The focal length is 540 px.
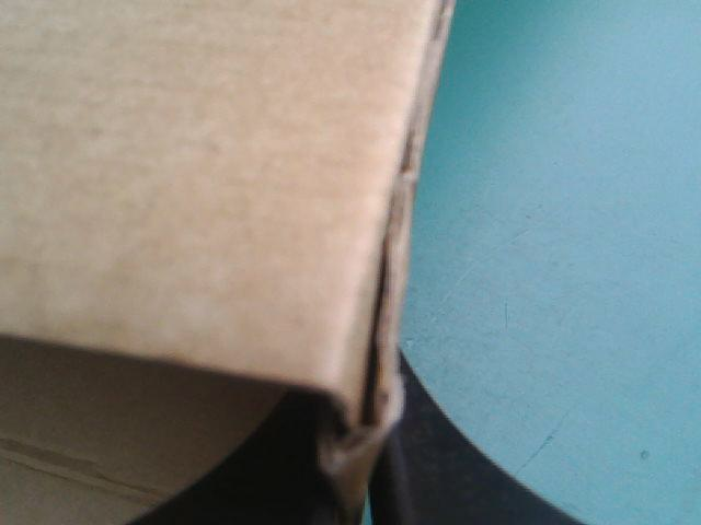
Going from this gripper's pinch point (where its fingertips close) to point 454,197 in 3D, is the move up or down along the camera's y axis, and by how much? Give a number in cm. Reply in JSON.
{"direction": "up", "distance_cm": 5.3}

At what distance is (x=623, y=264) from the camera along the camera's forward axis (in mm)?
268

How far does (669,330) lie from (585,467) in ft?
0.255

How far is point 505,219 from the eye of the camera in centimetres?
27.9

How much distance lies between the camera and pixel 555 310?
0.256m

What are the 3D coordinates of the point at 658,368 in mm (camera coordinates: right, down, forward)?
(138, 59, 244)

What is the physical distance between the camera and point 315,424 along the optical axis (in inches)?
3.29

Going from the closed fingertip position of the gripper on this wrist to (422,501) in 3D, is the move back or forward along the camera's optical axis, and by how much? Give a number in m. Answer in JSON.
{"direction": "back", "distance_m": 0.059}

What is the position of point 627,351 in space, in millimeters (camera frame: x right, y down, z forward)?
(126, 52, 247)

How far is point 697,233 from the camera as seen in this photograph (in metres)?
0.276

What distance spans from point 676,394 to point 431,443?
0.209m

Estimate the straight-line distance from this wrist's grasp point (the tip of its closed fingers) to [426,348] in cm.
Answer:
12.9

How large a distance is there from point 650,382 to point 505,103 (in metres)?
0.166

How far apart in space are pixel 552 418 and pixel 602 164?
0.468 feet

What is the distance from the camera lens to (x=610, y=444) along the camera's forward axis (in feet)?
0.748

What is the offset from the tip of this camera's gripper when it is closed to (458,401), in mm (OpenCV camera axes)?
(46, 39, 112)

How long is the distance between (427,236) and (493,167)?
0.057m

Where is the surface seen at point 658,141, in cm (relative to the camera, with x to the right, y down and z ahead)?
(17.2, -5.3, 30.4)

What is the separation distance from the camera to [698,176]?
0.293m

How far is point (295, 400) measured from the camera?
0.091 meters

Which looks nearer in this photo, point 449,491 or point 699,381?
point 449,491

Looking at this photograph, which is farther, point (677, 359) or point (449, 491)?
point (677, 359)

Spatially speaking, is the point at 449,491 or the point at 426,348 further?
the point at 426,348

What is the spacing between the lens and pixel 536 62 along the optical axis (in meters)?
0.331

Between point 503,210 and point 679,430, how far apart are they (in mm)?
124
